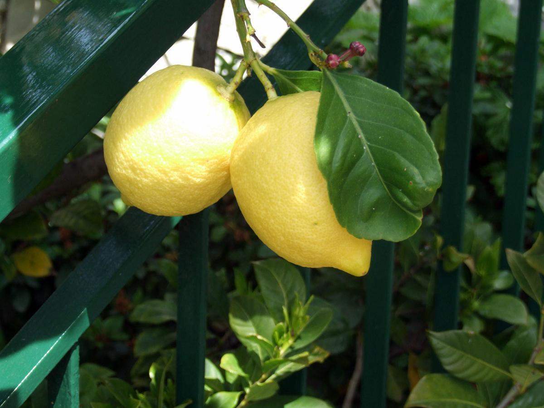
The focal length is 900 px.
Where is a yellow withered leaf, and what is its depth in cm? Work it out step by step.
Position in the image: (32, 262)
Edge pixels: (11, 255), (51, 267)
Size in pixels = sqrt((51 - 11)^2 + (267 - 255)^2) = 42 px
Physical size: about 3.7 cm
Distance from the camera = focal length * physical size / size in pixels = 900 * 3.7 / 42 = 79.3 cm
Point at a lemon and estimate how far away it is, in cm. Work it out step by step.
Position in the image: (291, 187)
Edge pixels: (260, 109), (323, 266)
Size in pixels = sqrt((323 - 260)^2 + (266 - 109)^2) = 169 px
Physical size: about 7.5 cm
Distance from the camera = focal length * physical size / size in pixels = 900 * 7.5 / 169 = 39.9 cm
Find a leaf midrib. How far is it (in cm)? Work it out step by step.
Position in the image: (362, 139)
Edge pixels: (326, 70), (416, 218)
Size in pixels = sqrt((416 - 326)^2 + (218 - 70)^2) = 173 px
Physical size: about 7.8 cm
Distance from the camera = focal length * physical size / size in pixels = 900 * 7.8 / 173 = 40.6 cm
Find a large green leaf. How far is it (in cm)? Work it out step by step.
Position in the image: (373, 158)
Edge pixels: (345, 75), (400, 240)
Size in pixels = sqrt((400 - 345)^2 + (240 - 75)^2) = 174 px
Physical size: about 7.7 cm
Distance from the camera = focal length * physical size / size in pixels = 900 * 7.7 / 174 = 39.8 cm
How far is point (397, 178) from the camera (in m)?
0.395
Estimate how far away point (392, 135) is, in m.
0.397
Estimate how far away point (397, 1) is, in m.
0.566
